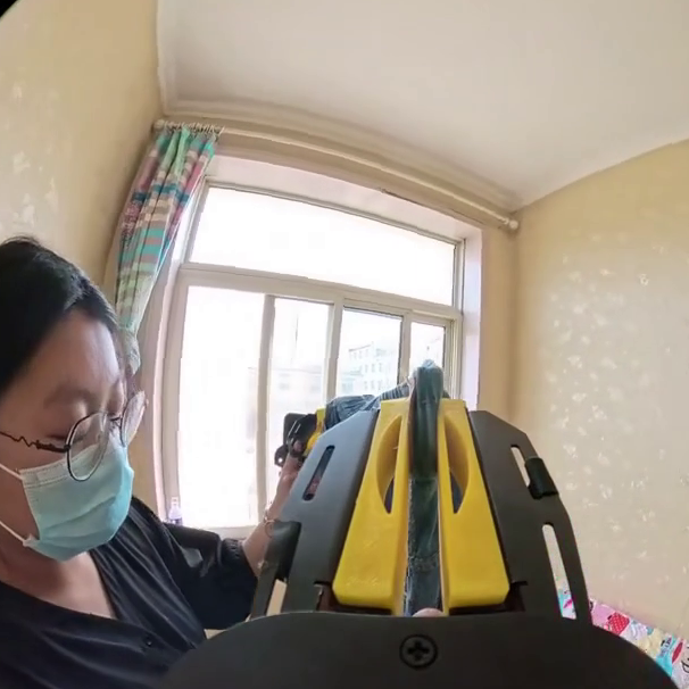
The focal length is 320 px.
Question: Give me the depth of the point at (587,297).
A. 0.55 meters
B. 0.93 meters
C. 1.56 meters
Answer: C

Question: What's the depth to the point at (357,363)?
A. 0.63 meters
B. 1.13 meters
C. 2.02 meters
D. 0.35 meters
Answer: C

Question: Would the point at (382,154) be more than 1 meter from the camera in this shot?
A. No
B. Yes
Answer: B

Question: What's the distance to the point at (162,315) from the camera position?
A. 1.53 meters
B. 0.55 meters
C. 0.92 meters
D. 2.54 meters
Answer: A

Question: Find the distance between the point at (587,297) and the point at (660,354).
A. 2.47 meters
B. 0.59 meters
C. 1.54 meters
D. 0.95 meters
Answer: B

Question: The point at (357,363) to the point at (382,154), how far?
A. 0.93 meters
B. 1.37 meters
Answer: B

